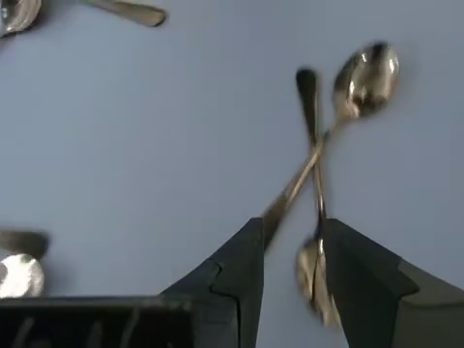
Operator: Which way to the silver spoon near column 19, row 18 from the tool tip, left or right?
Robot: left
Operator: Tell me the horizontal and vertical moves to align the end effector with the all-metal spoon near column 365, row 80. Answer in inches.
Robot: right: 2.2 inches, up: 1.8 inches
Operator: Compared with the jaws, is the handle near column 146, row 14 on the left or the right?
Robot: left
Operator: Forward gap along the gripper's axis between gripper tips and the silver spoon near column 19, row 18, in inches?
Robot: 6.6 inches
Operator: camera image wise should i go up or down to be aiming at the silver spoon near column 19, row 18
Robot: up
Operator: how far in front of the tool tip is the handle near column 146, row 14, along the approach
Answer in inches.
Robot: 6.9 inches
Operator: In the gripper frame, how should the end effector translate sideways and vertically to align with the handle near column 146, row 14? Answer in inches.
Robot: left: 4.1 inches, up: 3.6 inches
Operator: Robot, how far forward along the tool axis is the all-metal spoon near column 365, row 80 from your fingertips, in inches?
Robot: 4.8 inches
